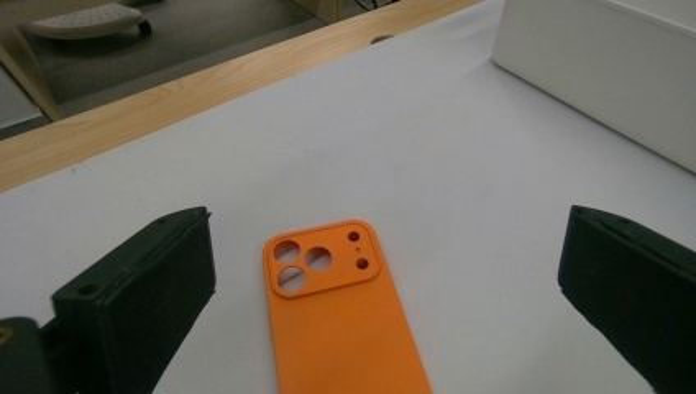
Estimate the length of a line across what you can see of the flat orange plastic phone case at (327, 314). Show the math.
True size ≈ 7.4 cm
Opposite edges: (269, 323), (399, 305)
Size in the image = √((399 − 269)² + (323 − 305)²) = 131 px
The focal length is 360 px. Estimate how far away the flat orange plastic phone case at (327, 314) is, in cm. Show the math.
Depth = focal length × true size ÷ size in the image = 360 × 7.4 ÷ 131 = 20.3 cm
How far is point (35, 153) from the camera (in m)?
0.31
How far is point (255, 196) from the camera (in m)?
0.26
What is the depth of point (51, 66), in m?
1.37
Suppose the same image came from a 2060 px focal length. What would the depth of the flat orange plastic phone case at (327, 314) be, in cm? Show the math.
Depth = focal length × true size ÷ size in the image = 2060 × 7.4 ÷ 131 = 116.4 cm
